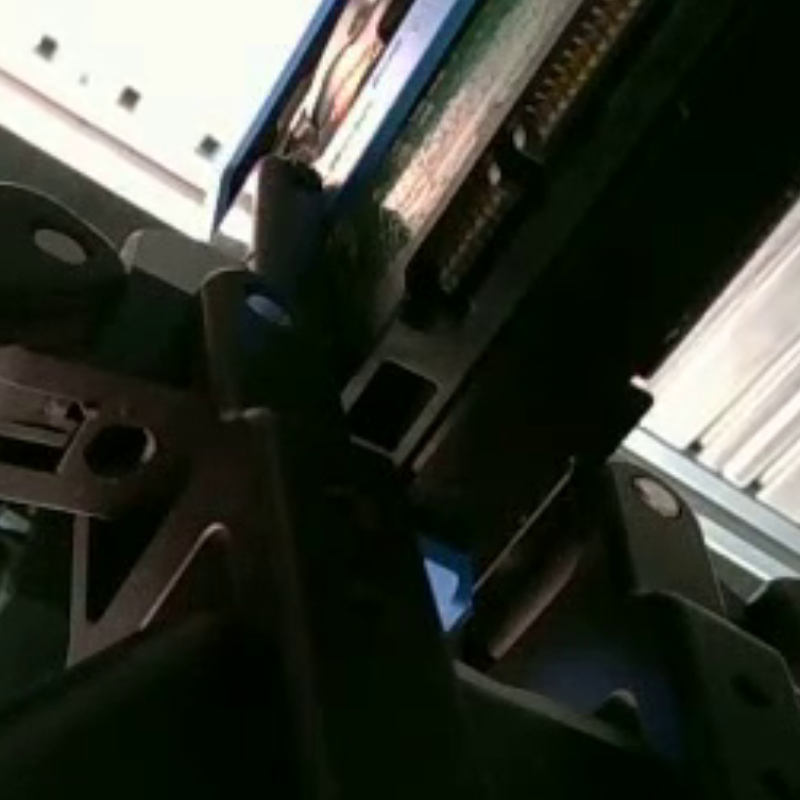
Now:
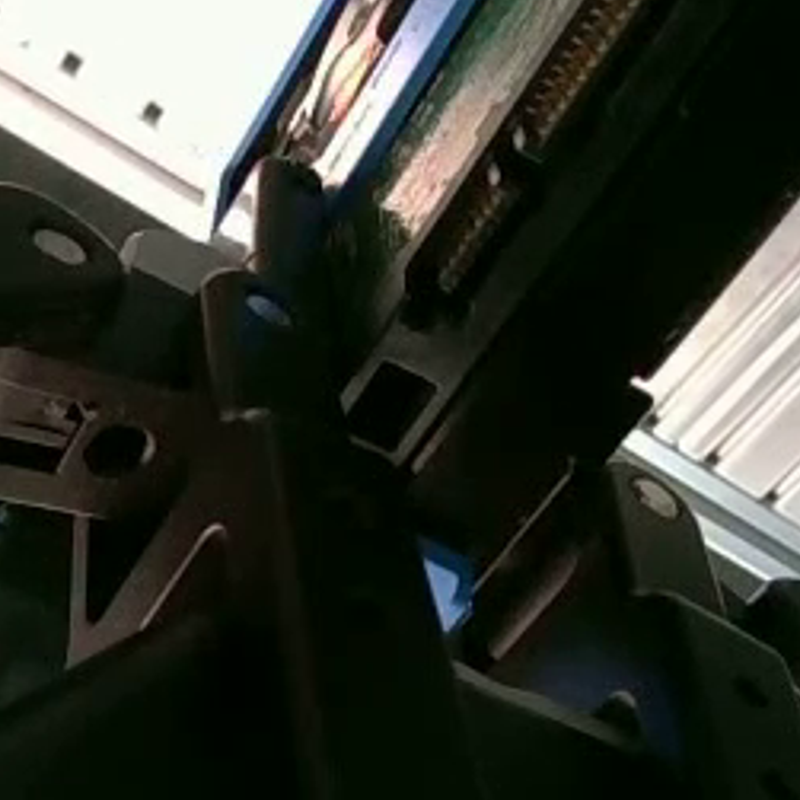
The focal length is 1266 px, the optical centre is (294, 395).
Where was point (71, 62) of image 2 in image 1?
[129, 95]
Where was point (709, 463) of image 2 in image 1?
[751, 490]
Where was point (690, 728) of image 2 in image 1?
on the gripper
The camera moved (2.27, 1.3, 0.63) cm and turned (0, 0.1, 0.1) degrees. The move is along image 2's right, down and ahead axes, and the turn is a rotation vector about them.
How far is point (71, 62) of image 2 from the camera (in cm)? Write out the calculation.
Same point in image 1: (129, 95)
Lens distortion: small
With the camera's turn undone = (129, 95) rotated by (0, -0.1, -0.1) degrees = (126, 95)
Parallax in x = 126 - 71 = 55 px
Pixels from centre = 126 - 294 = -168 px
Depth = (focal length * move right - pixels from centre * move ahead) / parallax = (1266 * 2.27 - (-168) * 0.63) / 55 = (2873.82 - (-105.84)) / 55 = 2979.66 / 55 = 54.2 cm
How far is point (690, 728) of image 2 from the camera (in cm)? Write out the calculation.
Same point in image 1: it moves with the camera, so can't triangulate
Depth by eye: about 9.4 cm
